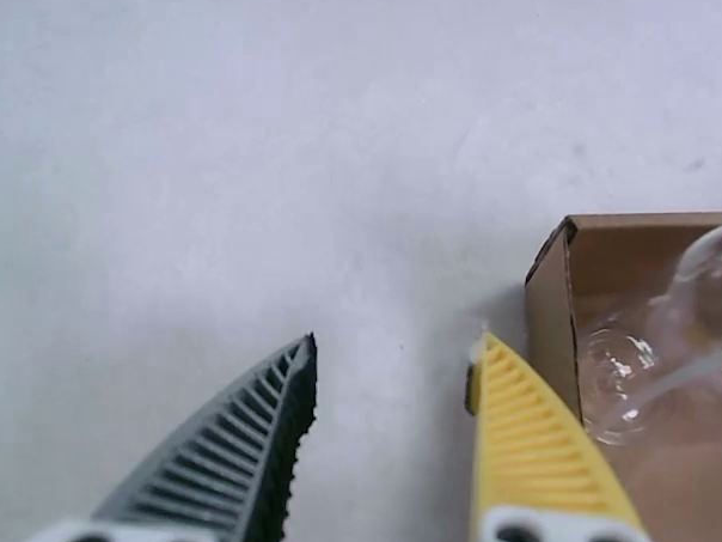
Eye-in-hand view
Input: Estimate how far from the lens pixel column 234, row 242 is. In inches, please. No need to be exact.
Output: 8 inches
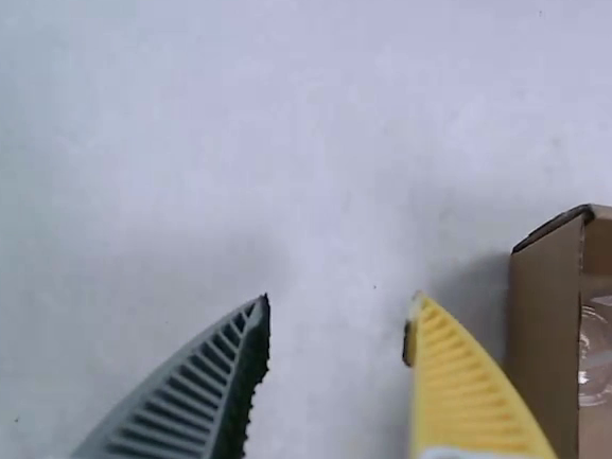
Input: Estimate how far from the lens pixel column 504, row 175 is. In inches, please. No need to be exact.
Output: 8 inches
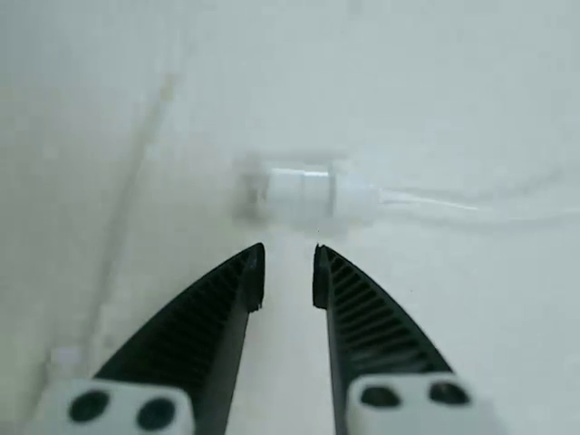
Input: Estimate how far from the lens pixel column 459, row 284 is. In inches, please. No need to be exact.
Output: 7 inches
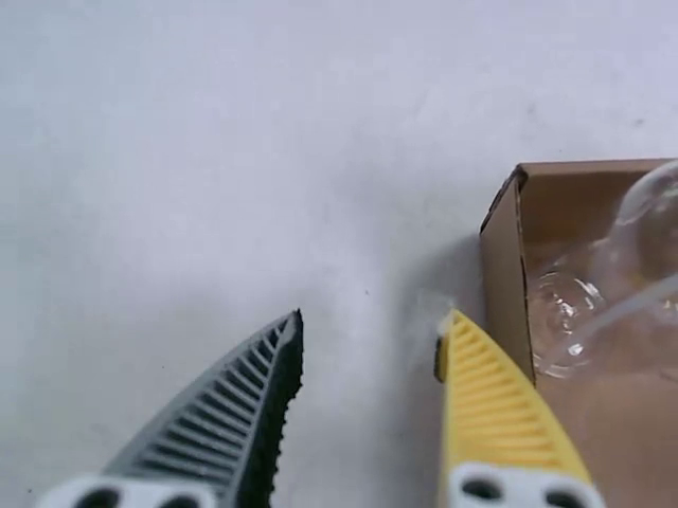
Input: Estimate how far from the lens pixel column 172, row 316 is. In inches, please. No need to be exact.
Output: 8 inches
